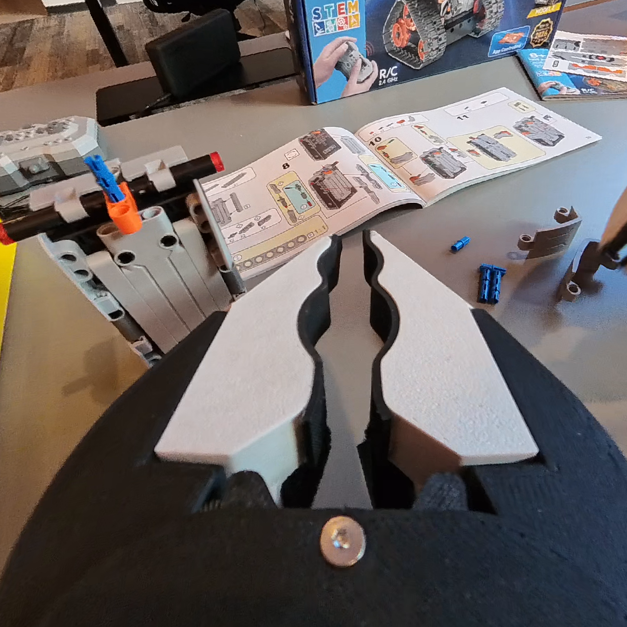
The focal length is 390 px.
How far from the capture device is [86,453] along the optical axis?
0.237ft

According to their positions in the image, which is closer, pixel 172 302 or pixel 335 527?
pixel 335 527

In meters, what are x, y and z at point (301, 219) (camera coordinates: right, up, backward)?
(-0.007, 0.070, -0.284)

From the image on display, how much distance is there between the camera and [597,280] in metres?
0.221

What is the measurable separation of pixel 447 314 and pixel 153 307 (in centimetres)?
13.1

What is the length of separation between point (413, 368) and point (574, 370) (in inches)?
6.45

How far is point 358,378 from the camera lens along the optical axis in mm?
211

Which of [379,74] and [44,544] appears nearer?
[44,544]

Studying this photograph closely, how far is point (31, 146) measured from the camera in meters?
0.345

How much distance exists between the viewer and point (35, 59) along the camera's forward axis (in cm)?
276.5

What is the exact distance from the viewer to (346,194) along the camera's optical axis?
0.282 m

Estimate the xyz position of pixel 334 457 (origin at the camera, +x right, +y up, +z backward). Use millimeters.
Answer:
(12, -66, -190)

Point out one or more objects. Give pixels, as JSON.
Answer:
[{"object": "dark panel", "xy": [580, 271]}]

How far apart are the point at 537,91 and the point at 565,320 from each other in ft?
0.984

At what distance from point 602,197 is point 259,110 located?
0.341 m

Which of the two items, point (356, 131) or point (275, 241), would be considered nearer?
point (275, 241)

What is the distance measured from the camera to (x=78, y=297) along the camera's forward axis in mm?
278

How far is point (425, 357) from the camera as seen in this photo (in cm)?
8.1
